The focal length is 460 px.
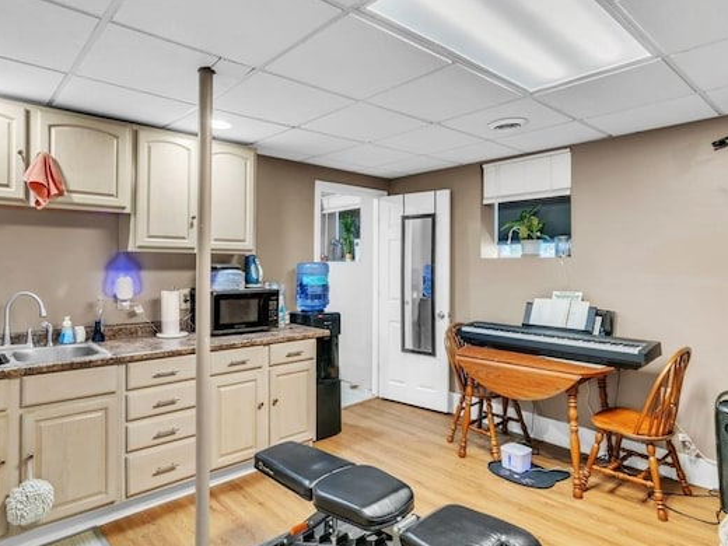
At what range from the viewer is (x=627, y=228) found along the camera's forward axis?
3.34 metres

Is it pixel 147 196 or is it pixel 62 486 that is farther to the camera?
pixel 147 196

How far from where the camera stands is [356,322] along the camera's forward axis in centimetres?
532

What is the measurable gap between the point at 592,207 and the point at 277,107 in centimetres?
240

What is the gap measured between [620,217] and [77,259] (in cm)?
372

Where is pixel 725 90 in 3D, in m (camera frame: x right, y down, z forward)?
(1.88, -0.95, 2.46)

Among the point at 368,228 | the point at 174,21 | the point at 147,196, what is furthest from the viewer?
the point at 368,228

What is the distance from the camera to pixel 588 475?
289cm

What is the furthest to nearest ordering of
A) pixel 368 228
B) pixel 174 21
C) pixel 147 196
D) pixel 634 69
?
1. pixel 368 228
2. pixel 147 196
3. pixel 634 69
4. pixel 174 21

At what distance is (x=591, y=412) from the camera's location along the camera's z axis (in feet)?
11.4

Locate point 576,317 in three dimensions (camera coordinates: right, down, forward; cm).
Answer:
(157, 33, 348)

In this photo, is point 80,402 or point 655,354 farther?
point 655,354

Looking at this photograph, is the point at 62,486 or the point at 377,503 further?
the point at 62,486

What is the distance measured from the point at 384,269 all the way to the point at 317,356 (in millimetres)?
1439

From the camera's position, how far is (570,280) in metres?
3.64

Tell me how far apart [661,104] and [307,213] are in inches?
108

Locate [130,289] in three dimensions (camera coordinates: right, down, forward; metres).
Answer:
(-1.58, 0.11, 3.10)

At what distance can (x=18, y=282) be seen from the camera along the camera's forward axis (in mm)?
2740

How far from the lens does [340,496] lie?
72.6 inches

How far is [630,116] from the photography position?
2.89 m

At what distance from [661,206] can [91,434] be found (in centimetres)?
376

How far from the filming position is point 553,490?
294cm

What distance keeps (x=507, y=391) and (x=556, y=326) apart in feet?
2.38
